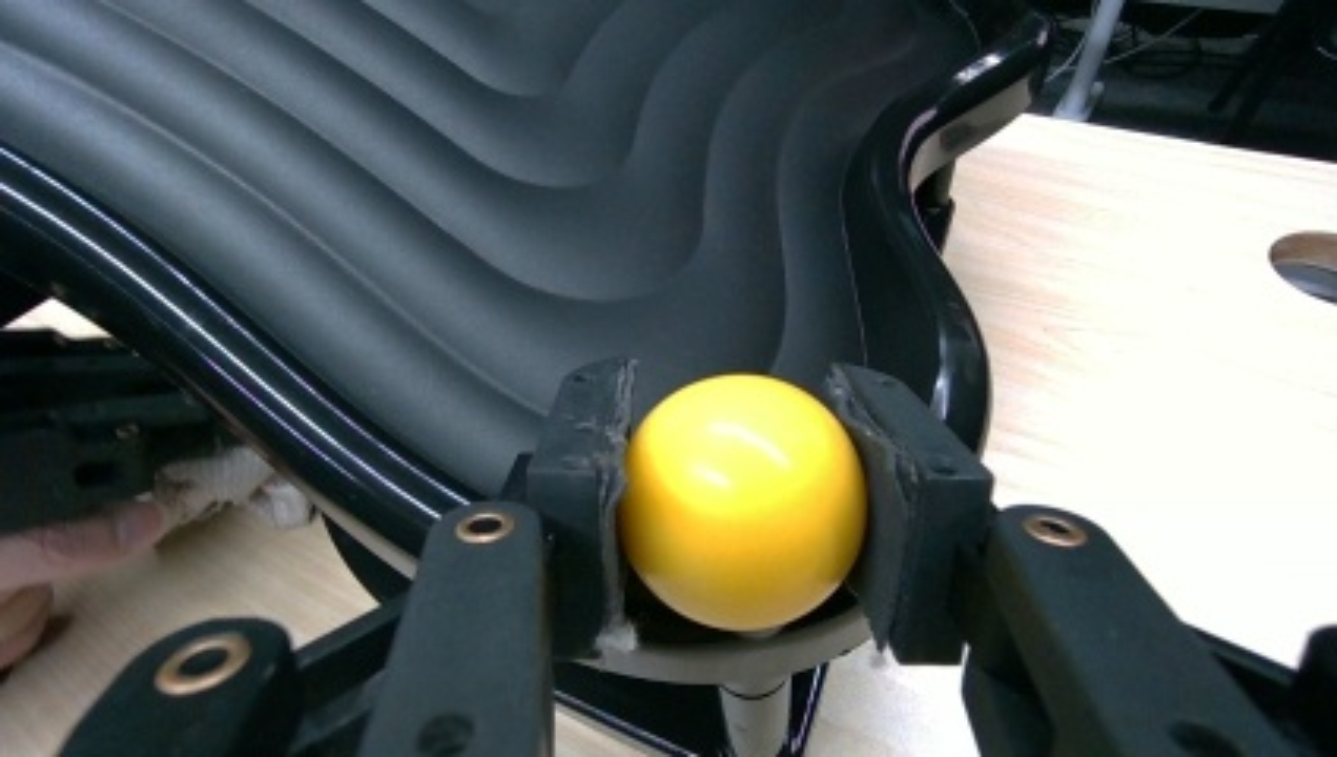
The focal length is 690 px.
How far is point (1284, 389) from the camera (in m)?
0.248
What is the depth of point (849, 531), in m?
0.082
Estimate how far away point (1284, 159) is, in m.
0.336
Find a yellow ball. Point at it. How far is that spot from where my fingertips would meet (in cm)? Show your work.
Where the fingertips would meet: pixel (721, 418), depth ≈ 11.2 cm
Yellow ball: pixel (745, 503), depth ≈ 7.8 cm
Ahead = object depth − fingertip depth = 7.8 − 11.2 = -3.4 cm
Right of the fingertips ≈ 0.0 cm
Down from the fingertips ≈ 0.8 cm
Straight-line distance = √(ahead² + right² + down²) = √((-3.4)² + 0.0² + 0.8²) = 3.5 cm
